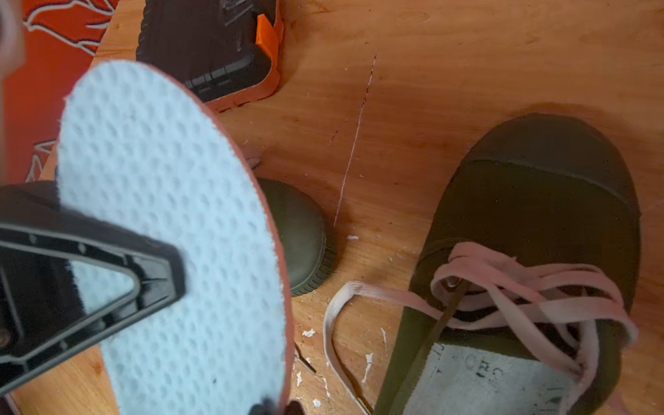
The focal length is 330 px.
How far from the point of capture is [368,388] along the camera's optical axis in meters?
0.248

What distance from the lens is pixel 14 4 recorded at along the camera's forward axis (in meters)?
0.097

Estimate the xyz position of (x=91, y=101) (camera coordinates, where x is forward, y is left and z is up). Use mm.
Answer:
(102, 81, 33)

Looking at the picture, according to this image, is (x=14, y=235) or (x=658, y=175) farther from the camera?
(x=658, y=175)

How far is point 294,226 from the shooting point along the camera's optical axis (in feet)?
0.885

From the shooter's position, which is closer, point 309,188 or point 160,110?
point 160,110

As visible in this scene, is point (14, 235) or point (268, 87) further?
point (268, 87)

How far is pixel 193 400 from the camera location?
4.13 inches

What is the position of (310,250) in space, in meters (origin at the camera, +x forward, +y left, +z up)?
(0.260, 0.019, -0.032)

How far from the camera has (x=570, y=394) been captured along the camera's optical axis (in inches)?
5.70

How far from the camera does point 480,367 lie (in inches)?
8.66

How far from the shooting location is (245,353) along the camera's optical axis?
0.306 feet

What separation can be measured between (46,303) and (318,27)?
1.190 feet

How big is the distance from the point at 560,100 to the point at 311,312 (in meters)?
0.236

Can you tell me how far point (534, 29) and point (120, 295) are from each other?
13.25 inches

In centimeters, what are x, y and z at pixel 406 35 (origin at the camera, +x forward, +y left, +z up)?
(33.9, -6.5, 14.9)

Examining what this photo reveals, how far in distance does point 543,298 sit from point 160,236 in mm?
159

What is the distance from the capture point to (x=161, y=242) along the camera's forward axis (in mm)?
100

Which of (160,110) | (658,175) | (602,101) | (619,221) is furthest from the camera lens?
(602,101)

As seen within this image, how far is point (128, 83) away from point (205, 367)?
88mm

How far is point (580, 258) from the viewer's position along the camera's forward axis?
0.194 m

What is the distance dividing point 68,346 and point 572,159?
0.263 m

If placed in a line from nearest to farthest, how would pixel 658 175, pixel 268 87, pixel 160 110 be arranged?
pixel 160 110
pixel 658 175
pixel 268 87
